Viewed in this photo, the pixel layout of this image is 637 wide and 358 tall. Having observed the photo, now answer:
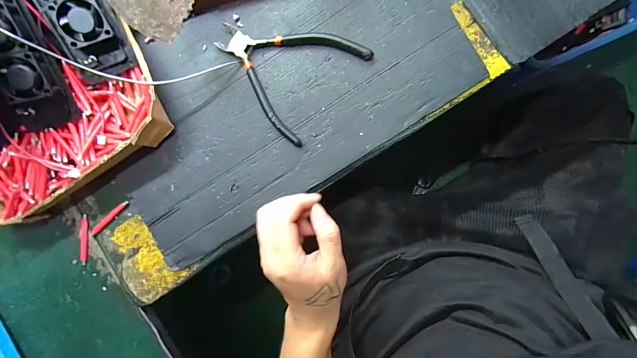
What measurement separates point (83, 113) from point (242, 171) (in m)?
0.175

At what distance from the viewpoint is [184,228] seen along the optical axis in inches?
13.81

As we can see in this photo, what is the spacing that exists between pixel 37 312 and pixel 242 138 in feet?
1.084

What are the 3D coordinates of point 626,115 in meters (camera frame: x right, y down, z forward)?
(0.473, -0.098, 0.472)

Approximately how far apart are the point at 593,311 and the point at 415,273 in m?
0.200

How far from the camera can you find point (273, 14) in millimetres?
340

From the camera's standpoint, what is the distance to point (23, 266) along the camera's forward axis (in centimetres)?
37.0

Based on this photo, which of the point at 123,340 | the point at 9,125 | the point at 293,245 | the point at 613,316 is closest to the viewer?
the point at 293,245

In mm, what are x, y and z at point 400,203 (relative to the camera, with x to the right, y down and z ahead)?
(131, 40, 490)

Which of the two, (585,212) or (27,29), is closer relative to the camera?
(27,29)

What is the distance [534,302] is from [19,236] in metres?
0.596

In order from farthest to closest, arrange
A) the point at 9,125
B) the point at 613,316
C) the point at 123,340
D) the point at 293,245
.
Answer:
the point at 613,316
the point at 123,340
the point at 9,125
the point at 293,245

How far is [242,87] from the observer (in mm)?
342

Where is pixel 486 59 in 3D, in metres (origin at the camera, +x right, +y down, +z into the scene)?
(0.177, -0.127, 0.324)

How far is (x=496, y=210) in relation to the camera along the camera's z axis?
42.4 centimetres

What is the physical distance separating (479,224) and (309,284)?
280 mm

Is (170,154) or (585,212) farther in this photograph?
(585,212)

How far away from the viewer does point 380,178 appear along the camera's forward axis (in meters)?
0.981

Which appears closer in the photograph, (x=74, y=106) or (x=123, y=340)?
(x=74, y=106)

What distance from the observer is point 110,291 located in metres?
0.363

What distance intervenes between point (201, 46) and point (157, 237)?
0.732ft

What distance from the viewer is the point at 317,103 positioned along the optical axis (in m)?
0.338

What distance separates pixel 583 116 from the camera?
45.9 cm
